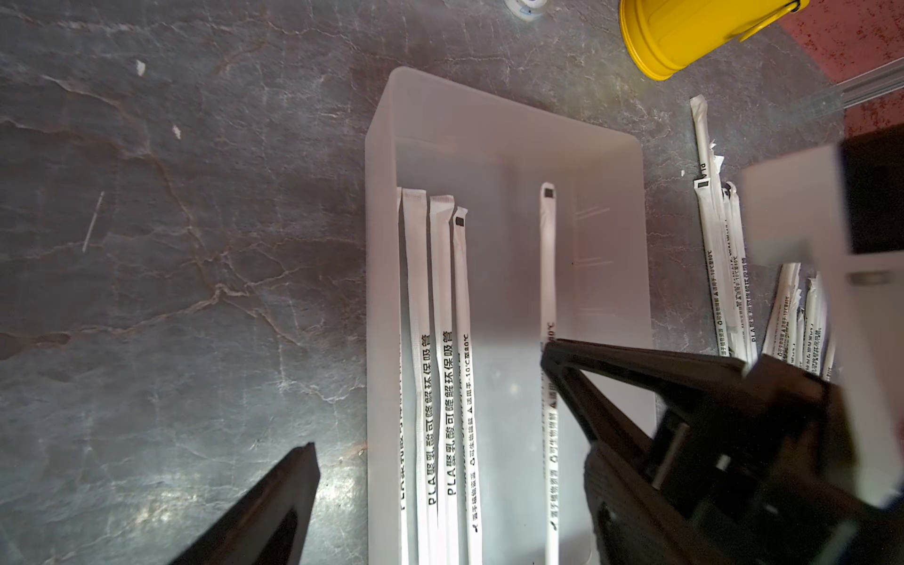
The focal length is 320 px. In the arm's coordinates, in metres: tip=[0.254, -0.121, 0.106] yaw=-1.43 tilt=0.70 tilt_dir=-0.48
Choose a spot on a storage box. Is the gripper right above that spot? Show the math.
Storage box: at (478, 148)
Going straight down, the gripper lands at: (378, 392)
Error right in the picture ≈ 0.068 m
Error up in the picture ≈ 0.145 m
Picture right, in the arm's axes = (cos(yaw), sin(yaw)) = (cos(-1.43), sin(-1.43)) = (0.140, -0.990)
Picture up, in the arm's axes = (-sin(yaw), cos(yaw)) = (0.990, 0.140)
Move = error right × picture right + error up × picture up = 0.068 × (0.140, -0.990) + 0.145 × (0.990, 0.140) = (0.153, -0.047) m
New position = tip + move = (0.254, -0.121) + (0.153, -0.047) = (0.407, -0.168) m
Length of the move = √(0.153² + (-0.047)²) = 0.160 m
Lined up (within 0.02 m)? 0.160 ≥ 0.02, so no
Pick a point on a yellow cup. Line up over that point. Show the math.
Yellow cup: at (670, 30)
Going straight down, the gripper lands at: (378, 392)
Error right in the picture ≈ 0.246 m
Error up in the picture ≈ 0.270 m
Picture right, in the arm's axes = (cos(yaw), sin(yaw)) = (cos(-1.43), sin(-1.43)) = (0.140, -0.990)
Picture up, in the arm's axes = (-sin(yaw), cos(yaw)) = (0.990, 0.140)
Move = error right × picture right + error up × picture up = 0.246 × (0.140, -0.990) + 0.270 × (0.990, 0.140) = (0.302, -0.206) m
New position = tip + move = (0.254, -0.121) + (0.302, -0.206) = (0.556, -0.327) m
Length of the move = √(0.302² + (-0.206)²) = 0.366 m
Lined up before the move (within 0.02 m)? 0.366 ≥ 0.02, so no
